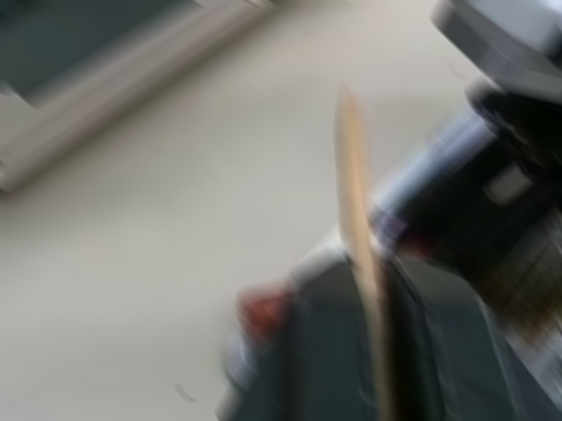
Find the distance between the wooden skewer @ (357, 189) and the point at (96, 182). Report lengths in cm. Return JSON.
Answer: {"answer_cm": 26.1}
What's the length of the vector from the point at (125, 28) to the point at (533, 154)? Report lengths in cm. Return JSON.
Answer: {"answer_cm": 20.6}
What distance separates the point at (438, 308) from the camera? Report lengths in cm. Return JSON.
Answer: {"answer_cm": 7.7}
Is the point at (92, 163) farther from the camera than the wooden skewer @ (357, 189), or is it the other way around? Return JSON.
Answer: {"answer": "point at (92, 163)"}
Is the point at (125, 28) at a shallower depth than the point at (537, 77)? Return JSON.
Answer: {"answer": false}
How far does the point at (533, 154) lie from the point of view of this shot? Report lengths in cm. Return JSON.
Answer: {"answer_cm": 26.9}
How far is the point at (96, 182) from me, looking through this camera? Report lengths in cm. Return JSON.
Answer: {"answer_cm": 36.2}
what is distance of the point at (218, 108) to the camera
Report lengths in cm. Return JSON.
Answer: {"answer_cm": 39.4}
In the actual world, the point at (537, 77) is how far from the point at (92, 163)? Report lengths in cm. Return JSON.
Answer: {"answer_cm": 22.1}
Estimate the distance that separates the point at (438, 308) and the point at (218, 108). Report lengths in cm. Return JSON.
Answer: {"answer_cm": 32.7}
